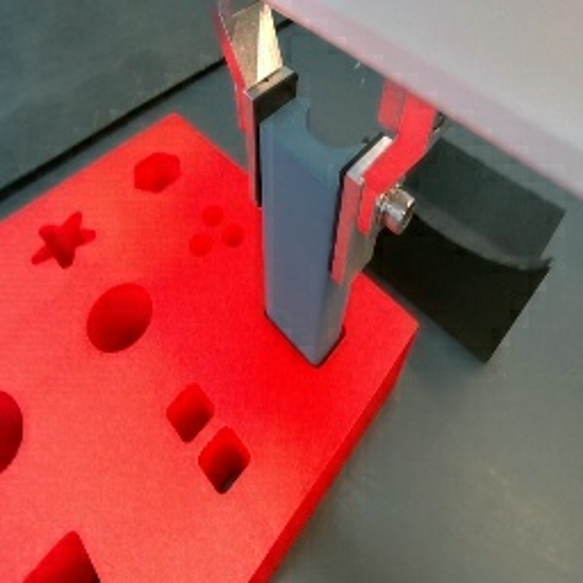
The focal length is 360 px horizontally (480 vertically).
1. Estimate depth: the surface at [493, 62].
About 64 mm.
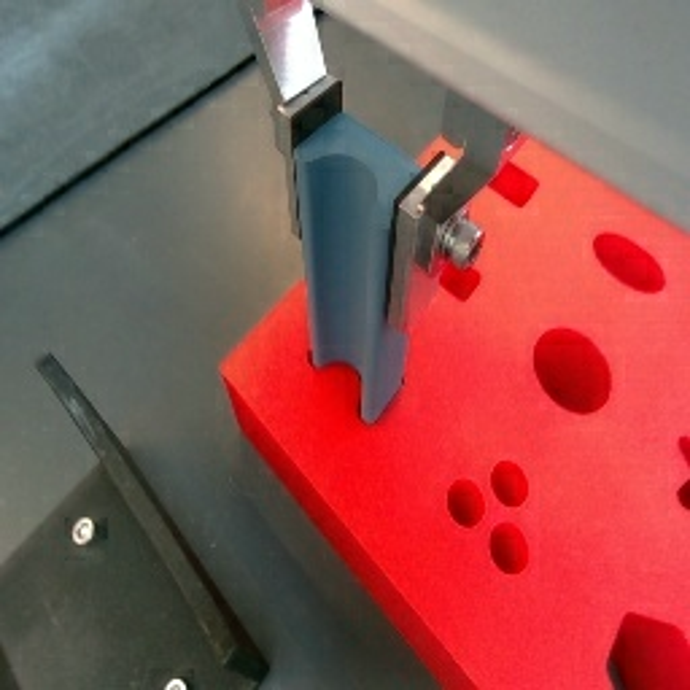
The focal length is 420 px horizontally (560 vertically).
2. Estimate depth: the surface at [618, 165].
About 61 mm.
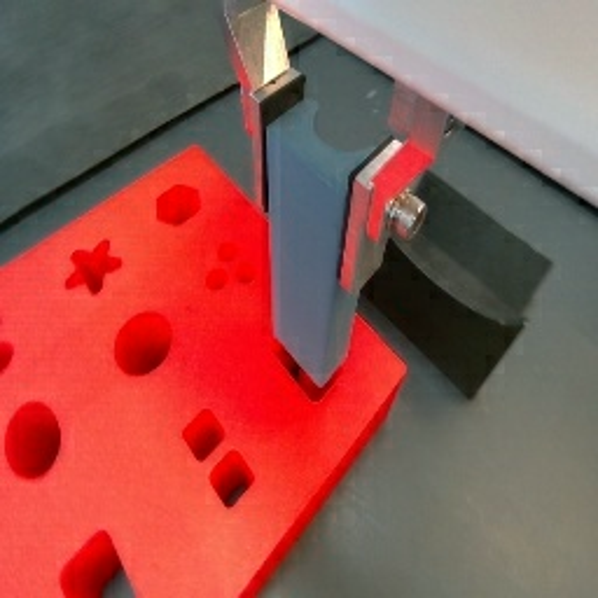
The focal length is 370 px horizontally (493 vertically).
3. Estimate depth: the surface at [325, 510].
About 232 mm.
